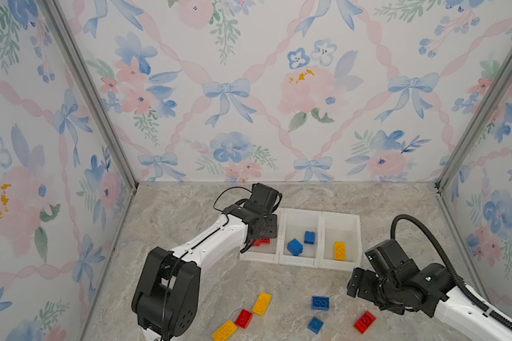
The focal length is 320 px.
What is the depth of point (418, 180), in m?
1.275
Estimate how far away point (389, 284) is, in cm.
64.3
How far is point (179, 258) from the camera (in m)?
0.530
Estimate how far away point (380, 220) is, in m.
1.130
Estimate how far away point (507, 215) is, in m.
0.935
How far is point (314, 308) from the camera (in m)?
0.910
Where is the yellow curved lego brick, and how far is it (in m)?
(340, 249), 1.027 m
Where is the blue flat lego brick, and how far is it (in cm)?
(319, 303), 91.4 cm
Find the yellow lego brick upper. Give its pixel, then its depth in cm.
(262, 304), 91.1 cm
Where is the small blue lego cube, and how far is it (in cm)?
(315, 325), 87.3 cm
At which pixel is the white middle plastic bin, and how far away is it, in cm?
(301, 230), 108.8 cm
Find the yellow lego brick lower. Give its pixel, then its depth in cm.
(220, 335), 85.6 cm
